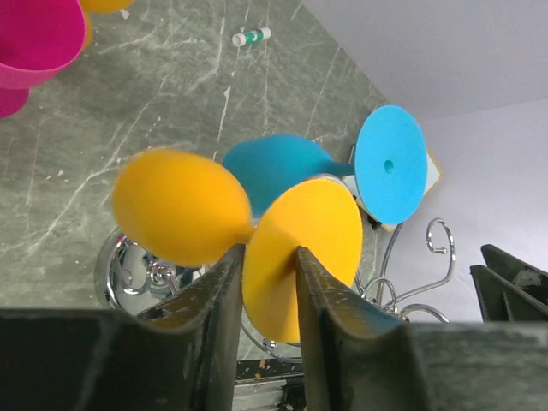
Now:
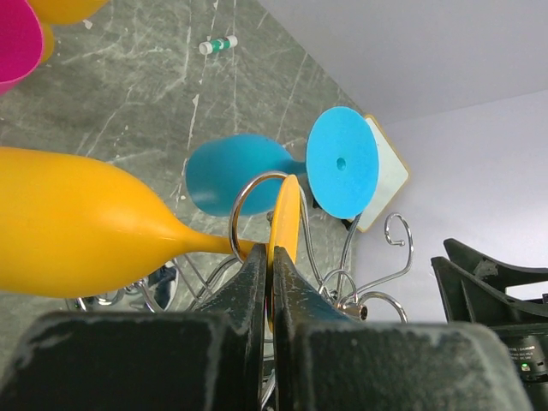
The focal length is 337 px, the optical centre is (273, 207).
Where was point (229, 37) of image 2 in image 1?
[263, 29]
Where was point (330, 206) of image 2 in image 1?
[376, 211]
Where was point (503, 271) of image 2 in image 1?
[545, 280]
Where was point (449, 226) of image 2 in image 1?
[484, 230]
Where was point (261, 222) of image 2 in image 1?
hidden
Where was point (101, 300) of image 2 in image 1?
[128, 289]
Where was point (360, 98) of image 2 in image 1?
[392, 94]
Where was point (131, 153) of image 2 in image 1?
[162, 144]
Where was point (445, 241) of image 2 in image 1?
[483, 247]
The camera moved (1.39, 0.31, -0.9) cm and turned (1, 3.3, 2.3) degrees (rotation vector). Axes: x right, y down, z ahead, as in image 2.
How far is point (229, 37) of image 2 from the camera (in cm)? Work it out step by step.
Match in image 1: (263, 29)
Lens distortion: small
Corrected for the turn = (263, 29) rotated by (-1, -3.3, -2.3) degrees = (237, 37)
Disparity in x = 237 - 229 = 8 px, too small to triangulate
Depth by eye: about 59.4 cm
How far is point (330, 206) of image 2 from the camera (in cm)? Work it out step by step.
Match in image 1: (376, 211)
Lens distortion: small
Corrected for the turn = (376, 211) rotated by (-1, -3.3, -2.3) degrees = (355, 213)
Disparity in x = 355 - 330 = 25 px
Pixels from centre = 355 - 273 = 82 px
Depth = (focal length * move right - pixels from centre * move ahead) / disparity = (337 * 1.39 - 82 * (-0.9)) / 25 = (468.43 - (-73.8)) / 25 = 542.23 / 25 = 21.7 cm
